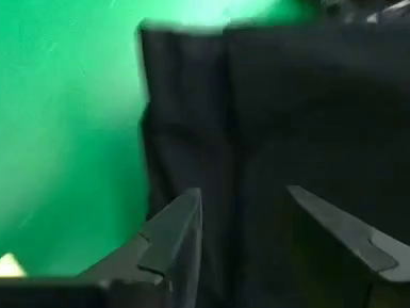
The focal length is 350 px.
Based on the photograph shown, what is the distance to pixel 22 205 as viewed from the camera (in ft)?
0.50

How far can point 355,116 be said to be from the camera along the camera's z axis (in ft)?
0.70

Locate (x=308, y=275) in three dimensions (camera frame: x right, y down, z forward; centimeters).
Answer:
(2.6, 3.0, 8.6)

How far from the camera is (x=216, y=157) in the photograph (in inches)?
8.22

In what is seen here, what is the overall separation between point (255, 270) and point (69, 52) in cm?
15.9

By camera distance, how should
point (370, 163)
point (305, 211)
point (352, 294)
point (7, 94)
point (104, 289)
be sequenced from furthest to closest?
point (370, 163), point (7, 94), point (305, 211), point (352, 294), point (104, 289)

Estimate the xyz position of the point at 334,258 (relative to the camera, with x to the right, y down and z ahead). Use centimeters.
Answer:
(2.7, 2.1, 7.1)

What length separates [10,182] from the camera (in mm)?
152

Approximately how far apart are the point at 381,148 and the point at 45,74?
7.71 inches

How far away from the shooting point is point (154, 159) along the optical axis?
193 mm

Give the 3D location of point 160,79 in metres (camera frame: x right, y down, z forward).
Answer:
(-0.026, -0.043, 0.202)

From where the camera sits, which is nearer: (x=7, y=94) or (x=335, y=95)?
(x=7, y=94)

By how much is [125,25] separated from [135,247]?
18.5cm

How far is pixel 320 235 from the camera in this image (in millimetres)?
78

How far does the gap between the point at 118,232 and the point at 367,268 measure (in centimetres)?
14.6

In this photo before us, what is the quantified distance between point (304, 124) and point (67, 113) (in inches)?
5.42

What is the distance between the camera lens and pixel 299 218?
8.9 centimetres

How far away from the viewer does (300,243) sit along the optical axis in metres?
0.09

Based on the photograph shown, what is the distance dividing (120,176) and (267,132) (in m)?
0.09

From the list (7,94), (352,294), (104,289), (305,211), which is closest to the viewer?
(104,289)

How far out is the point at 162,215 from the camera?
82mm

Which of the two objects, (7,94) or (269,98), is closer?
(7,94)

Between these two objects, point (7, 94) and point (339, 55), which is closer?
point (7, 94)
